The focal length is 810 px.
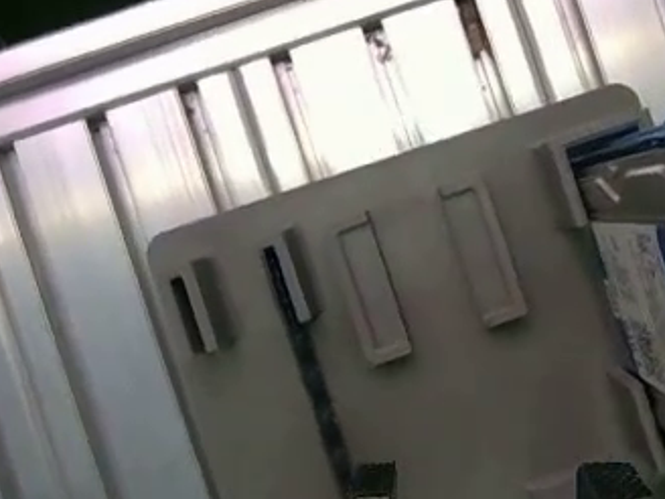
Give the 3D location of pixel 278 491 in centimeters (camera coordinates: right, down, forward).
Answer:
(-2.0, 9.6, 33.5)

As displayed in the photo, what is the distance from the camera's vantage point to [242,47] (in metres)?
0.34

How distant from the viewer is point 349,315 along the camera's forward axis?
12.81 inches

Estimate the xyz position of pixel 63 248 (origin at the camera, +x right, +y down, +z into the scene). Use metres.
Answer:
(-0.109, -0.001, 0.347)

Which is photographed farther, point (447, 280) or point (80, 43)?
point (80, 43)

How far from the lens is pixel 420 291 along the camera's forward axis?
321 millimetres

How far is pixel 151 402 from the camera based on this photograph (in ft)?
1.13

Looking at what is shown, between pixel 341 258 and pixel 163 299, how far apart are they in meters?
0.07

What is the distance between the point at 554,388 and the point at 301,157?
139mm

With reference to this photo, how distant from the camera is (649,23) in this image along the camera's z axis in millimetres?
314

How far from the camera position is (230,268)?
33.1cm

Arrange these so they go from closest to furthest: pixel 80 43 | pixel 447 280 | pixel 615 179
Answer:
pixel 615 179, pixel 447 280, pixel 80 43

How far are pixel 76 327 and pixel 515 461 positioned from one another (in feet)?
0.61

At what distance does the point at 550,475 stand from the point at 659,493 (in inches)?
1.70

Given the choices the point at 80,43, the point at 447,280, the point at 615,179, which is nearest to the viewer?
the point at 615,179

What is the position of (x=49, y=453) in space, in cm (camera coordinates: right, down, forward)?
(-11.4, 8.2, 35.2)

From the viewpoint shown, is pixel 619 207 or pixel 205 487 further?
pixel 205 487

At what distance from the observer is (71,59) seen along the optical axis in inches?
13.47

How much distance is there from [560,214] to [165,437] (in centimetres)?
18.4

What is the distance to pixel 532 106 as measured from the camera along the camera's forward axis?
0.32 m

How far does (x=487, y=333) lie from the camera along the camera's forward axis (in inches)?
12.56

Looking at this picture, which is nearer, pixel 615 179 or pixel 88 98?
pixel 615 179
